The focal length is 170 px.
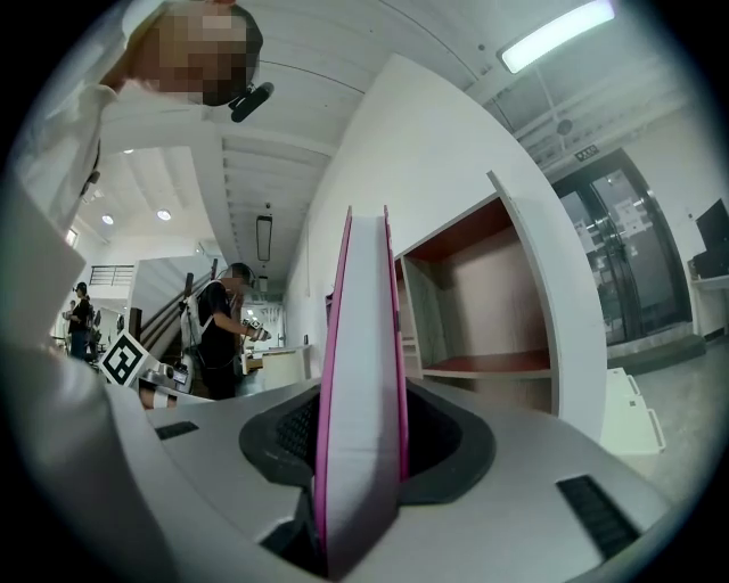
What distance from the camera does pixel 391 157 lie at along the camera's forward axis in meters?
0.665

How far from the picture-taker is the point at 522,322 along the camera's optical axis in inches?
11.05

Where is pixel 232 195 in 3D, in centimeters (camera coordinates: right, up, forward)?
(-173.0, 125.3, 169.2)

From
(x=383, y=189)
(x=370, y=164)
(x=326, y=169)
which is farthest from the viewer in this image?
(x=326, y=169)

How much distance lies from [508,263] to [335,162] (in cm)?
166.8

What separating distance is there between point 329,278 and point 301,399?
1.247m

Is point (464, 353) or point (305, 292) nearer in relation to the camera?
point (464, 353)

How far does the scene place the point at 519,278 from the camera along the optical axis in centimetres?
28.9

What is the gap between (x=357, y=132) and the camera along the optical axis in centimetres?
99.9

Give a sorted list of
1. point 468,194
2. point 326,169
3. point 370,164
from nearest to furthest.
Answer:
1. point 468,194
2. point 370,164
3. point 326,169

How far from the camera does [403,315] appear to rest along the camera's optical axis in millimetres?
596

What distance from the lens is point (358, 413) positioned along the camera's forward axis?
8.3 cm

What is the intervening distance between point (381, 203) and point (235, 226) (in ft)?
8.841

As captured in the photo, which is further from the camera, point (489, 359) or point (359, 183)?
point (359, 183)

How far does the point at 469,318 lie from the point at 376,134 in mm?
1055

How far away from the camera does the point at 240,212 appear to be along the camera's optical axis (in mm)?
1997

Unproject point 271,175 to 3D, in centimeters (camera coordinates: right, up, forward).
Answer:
(-111.2, 135.3, 160.9)

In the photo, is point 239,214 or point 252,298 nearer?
point 239,214

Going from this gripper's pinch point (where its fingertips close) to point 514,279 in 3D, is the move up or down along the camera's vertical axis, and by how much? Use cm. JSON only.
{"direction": "up", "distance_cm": 8.1}

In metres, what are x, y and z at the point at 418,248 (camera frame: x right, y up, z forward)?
(0.119, 0.104, 0.389)

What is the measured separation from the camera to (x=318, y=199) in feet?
5.776

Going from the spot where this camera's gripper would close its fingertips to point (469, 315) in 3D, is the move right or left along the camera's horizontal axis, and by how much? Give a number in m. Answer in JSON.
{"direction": "right", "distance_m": 0.258}

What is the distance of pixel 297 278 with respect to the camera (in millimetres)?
2596

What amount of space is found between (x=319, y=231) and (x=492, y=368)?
5.548ft

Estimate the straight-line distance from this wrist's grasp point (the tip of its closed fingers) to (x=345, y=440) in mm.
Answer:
41

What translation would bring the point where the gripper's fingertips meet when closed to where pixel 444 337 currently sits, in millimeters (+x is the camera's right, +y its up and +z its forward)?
(201, -60, 301)

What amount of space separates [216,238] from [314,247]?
73.08 inches
